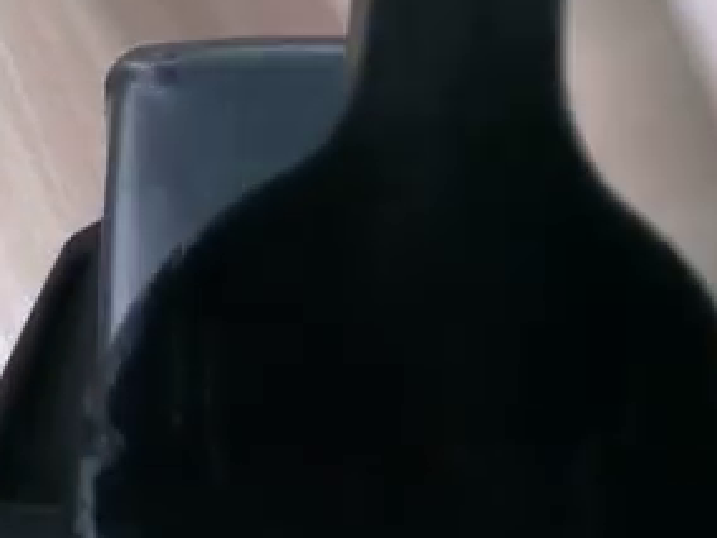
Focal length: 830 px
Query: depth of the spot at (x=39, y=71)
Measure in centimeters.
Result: 38.4 centimeters
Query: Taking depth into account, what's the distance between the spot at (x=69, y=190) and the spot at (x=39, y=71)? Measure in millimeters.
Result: 63 millimeters
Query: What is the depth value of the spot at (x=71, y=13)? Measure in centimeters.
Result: 41.1 centimeters
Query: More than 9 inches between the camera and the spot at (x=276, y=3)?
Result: yes
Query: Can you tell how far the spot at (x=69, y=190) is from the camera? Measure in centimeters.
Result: 37.7 centimeters
